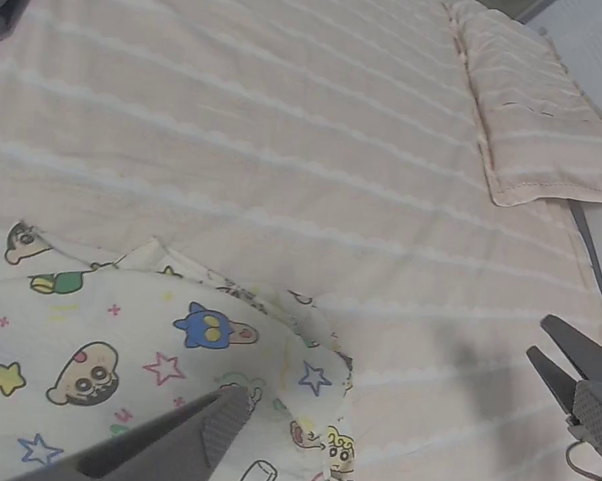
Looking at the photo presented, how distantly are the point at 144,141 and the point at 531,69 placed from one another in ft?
2.91

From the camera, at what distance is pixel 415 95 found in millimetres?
550

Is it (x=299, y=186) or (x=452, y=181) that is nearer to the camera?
(x=299, y=186)

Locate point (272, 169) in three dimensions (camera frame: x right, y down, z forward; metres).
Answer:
(-0.033, -0.076, 0.376)

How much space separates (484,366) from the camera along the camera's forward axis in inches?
15.75

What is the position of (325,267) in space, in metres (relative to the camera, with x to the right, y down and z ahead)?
(0.025, 0.028, 0.361)

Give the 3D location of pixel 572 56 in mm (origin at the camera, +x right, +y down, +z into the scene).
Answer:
(803, -586, 756)

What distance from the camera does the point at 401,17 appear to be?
0.65 metres

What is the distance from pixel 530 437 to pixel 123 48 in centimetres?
71.9

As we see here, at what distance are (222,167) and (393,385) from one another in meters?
0.28

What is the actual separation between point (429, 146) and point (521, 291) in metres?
0.29

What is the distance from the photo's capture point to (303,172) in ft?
1.28

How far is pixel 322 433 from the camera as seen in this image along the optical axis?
10.72 inches

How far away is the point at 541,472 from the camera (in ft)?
1.21

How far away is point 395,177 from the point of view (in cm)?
45.4

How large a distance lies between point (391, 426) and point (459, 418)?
0.333 feet

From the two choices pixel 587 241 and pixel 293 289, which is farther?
pixel 587 241

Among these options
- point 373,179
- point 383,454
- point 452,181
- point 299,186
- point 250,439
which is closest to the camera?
point 250,439

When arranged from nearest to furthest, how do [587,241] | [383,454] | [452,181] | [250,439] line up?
[250,439] → [383,454] → [452,181] → [587,241]

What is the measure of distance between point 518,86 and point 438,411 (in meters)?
0.69

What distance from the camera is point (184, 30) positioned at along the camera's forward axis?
0.39 meters

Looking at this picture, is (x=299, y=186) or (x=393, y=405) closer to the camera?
(x=393, y=405)

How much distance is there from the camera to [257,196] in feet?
1.17
